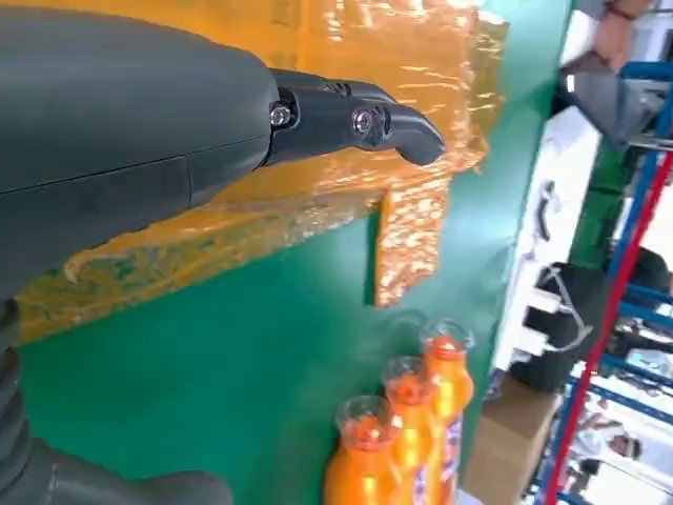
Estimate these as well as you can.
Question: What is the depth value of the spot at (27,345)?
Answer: 19.7 cm.

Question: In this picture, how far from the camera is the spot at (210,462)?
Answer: 32.0 cm.

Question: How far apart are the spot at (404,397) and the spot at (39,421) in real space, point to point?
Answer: 35.5 cm.

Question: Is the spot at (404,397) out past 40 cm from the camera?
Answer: Yes.

